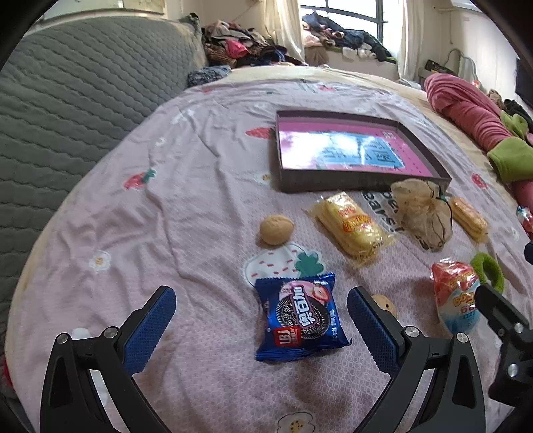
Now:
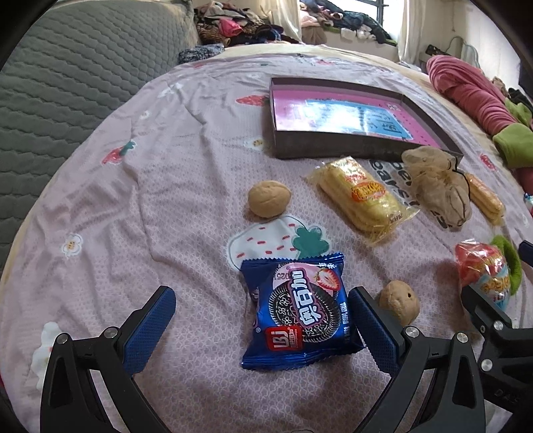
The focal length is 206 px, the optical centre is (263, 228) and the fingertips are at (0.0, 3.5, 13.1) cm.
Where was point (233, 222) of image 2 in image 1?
[248, 248]
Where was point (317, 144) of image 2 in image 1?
[318, 180]
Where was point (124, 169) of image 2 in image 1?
[147, 196]
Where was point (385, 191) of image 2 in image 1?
[372, 221]
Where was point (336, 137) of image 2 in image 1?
[334, 173]
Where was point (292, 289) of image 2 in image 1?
[294, 300]
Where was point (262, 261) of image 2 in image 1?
[271, 280]
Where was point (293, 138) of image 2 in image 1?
[297, 175]
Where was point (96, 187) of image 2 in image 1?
[121, 210]
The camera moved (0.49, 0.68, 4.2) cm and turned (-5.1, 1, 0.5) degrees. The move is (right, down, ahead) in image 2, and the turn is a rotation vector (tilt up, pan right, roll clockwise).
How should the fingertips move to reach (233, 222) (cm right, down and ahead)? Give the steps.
Match in image 1: (248, 248)
Lens distortion: too large to triangulate
Depth by eye ≈ 16.3 cm
Right of the camera = (x − centre x) × depth / focal length = (233 − 263) × 16.3 / 206 = -2.4 cm
Down from the camera = (y − centre y) × depth / focal length = (222 − 228) × 16.3 / 206 = -0.5 cm
From the fingertips = (right, down, depth) − fingertips = (-2.4, -0.5, 16.3) − (0.0, 3.5, 13.1) = (-2.4, -4.0, 3.2) cm
Between the fingers? no
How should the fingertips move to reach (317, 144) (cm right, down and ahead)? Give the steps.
Match in image 1: (318, 180)
Lens distortion: too large to triangulate
Depth by eye ≈ 21.0 cm
Right of the camera ≈ 6.1 cm
Down from the camera ≈ -9.3 cm
From the fingertips = (right, down, depth) − fingertips = (6.1, -9.3, 21.0) − (0.0, 3.5, 13.1) = (6.1, -12.8, 7.9) cm
Between the fingers? no
